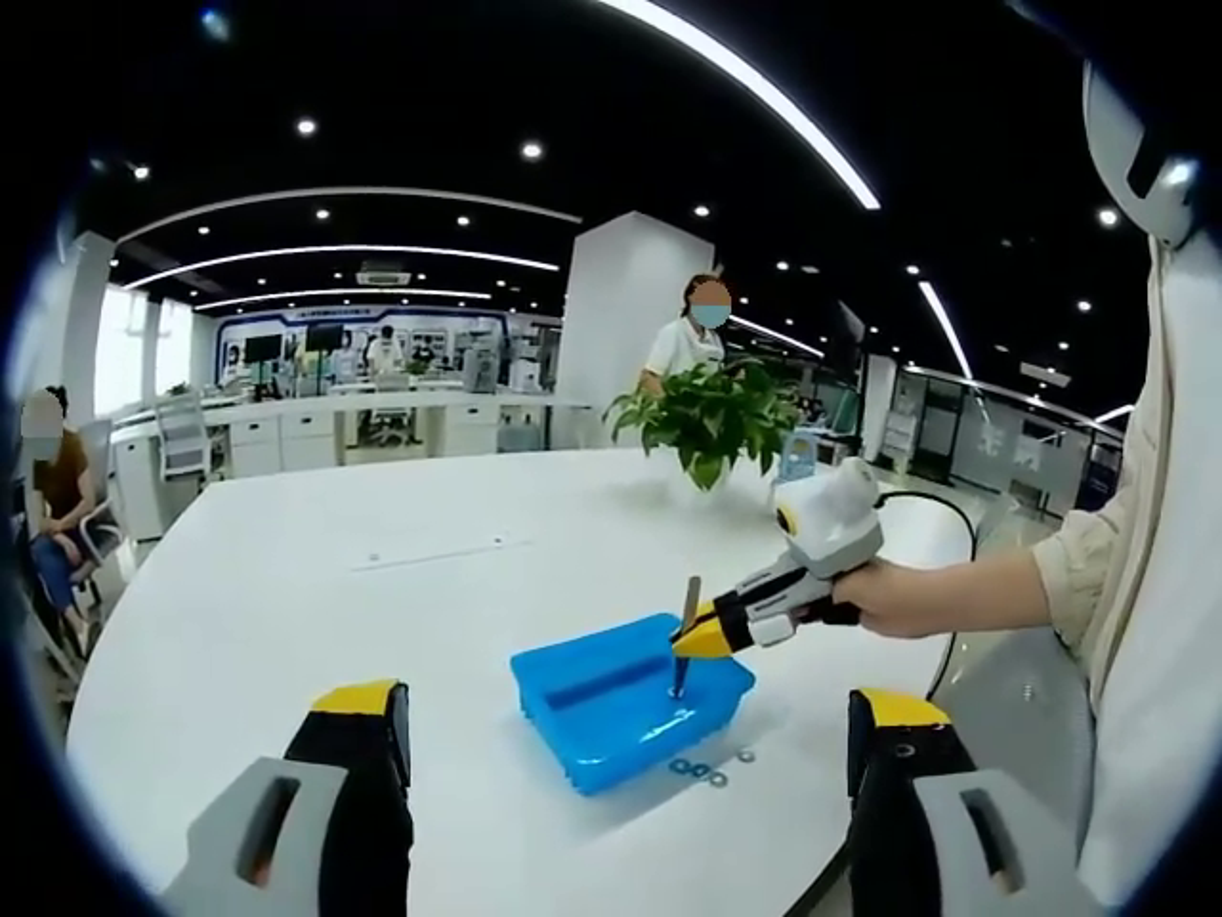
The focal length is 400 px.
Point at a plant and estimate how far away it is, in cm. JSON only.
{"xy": [718, 415], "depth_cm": 72.2}
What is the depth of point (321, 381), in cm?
349.1
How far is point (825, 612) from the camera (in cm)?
27.4
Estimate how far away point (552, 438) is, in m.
3.595
